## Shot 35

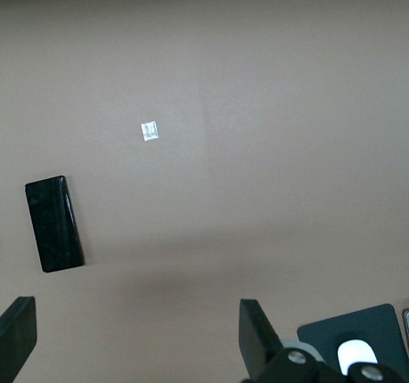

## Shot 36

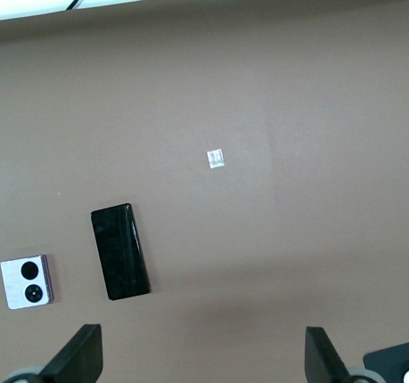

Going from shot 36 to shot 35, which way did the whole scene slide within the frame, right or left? Left
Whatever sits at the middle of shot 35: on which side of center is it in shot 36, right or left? Right
